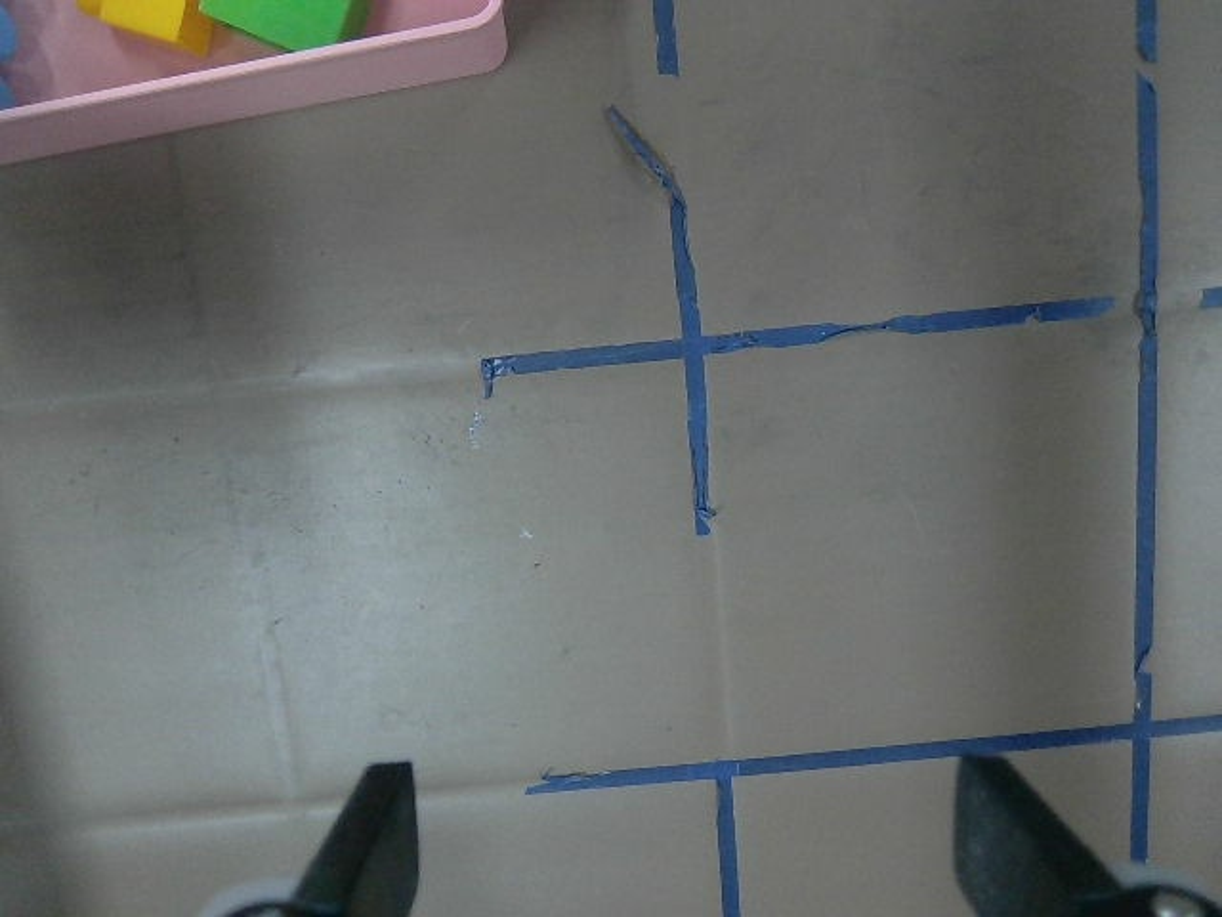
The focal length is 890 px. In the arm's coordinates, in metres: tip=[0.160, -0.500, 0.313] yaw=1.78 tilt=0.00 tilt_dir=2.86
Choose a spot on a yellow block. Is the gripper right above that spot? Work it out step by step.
Yellow block: at (163, 27)
Where the gripper would land: (638, 501)
Offset right in the picture ≈ -0.217 m
Offset up in the picture ≈ 0.234 m
Picture right, in the arm's axes = (cos(yaw), sin(yaw)) = (cos(1.78), sin(1.78)) = (-0.208, 0.978)
Picture up, in the arm's axes = (-sin(yaw), cos(yaw)) = (-0.978, -0.208)
Move = offset right × picture right + offset up × picture up = -0.217 × (-0.208, 0.978) + 0.234 × (-0.978, -0.208) = (-0.184, -0.261) m
Goal = tip + move = (0.160, -0.500) + (-0.184, -0.261) = (-0.024, -0.761) m
Distance to move = √((-0.184)² + (-0.261)²) = 0.319 m
Lined up (within 0.02 m)? 0.319 ≥ 0.02, so no
